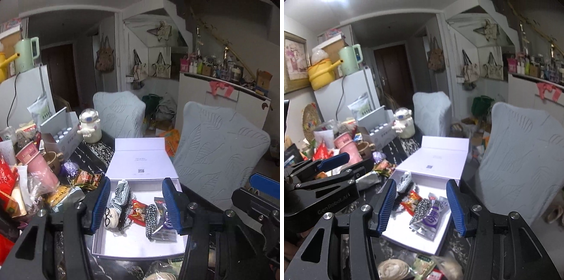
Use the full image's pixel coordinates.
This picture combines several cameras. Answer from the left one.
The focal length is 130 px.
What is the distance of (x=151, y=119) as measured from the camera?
2.164 m

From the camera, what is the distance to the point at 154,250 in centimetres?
23.7

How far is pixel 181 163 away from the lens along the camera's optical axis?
0.634m

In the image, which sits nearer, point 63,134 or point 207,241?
point 207,241

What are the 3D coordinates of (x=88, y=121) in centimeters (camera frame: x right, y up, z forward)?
(-22.8, 8.3, 55.4)

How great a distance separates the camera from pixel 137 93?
2.110 metres

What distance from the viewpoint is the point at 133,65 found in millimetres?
1815

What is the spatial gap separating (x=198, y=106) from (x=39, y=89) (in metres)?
0.949

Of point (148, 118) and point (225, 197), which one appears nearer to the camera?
point (225, 197)

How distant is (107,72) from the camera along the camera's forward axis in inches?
79.26

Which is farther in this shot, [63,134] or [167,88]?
[167,88]

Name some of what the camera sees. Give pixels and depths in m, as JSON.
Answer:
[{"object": "checked dress", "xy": [120, 195], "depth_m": 0.323}, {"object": "red snack packet", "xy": [137, 212], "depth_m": 0.299}, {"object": "white figurine jar", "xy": [90, 127], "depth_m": 0.565}, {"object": "pink cup", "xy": [39, 166], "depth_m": 0.316}, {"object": "purple-and-silver packet", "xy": [164, 230], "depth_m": 0.255}, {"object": "white box", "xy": [135, 253], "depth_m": 0.230}]

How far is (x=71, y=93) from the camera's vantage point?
3211 millimetres

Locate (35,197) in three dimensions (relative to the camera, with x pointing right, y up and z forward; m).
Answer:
(-0.268, -0.145, 0.234)

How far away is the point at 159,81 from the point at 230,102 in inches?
52.08

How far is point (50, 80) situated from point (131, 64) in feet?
7.917

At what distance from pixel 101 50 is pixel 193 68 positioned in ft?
4.861

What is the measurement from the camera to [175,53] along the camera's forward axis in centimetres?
211.5
